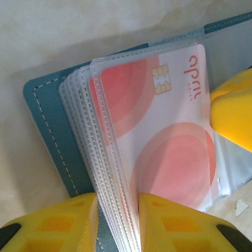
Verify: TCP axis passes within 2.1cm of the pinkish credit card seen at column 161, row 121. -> no
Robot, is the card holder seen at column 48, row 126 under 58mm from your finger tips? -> yes
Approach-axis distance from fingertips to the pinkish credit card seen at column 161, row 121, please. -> 14mm
